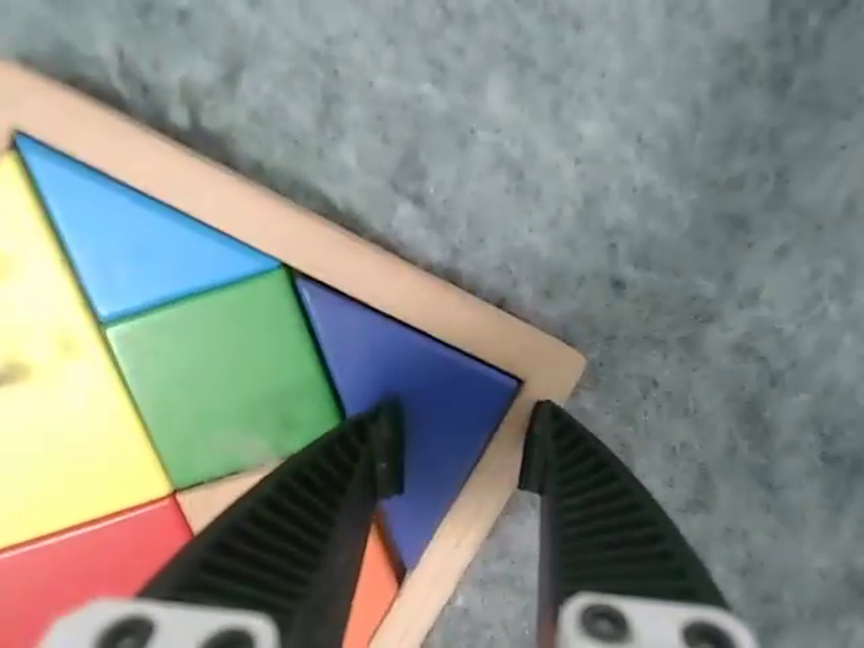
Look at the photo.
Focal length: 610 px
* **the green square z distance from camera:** 11.5 centimeters
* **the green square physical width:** 3.5 centimeters
